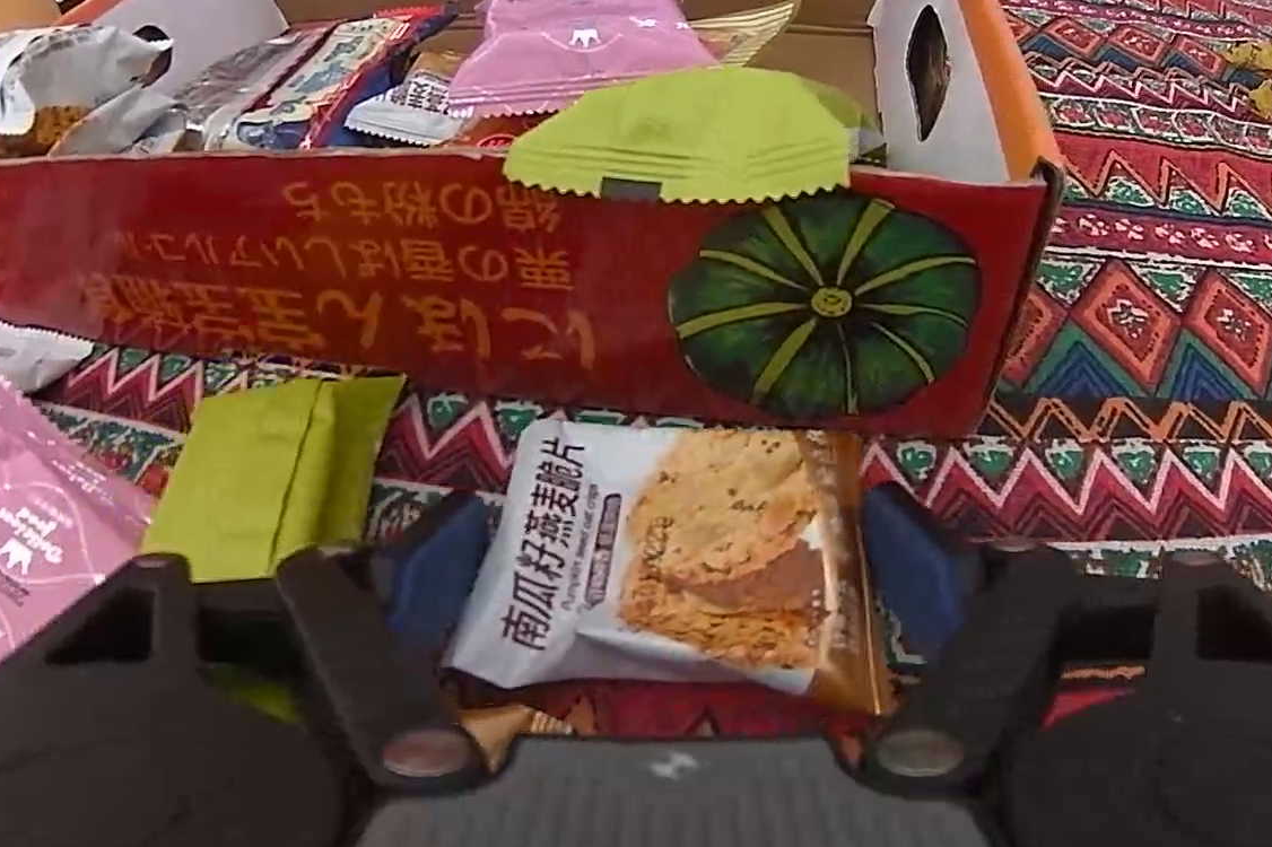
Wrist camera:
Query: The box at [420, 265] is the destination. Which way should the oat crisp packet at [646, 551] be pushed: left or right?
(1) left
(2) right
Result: 1
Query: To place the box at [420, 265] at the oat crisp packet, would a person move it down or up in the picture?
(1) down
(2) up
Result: 1
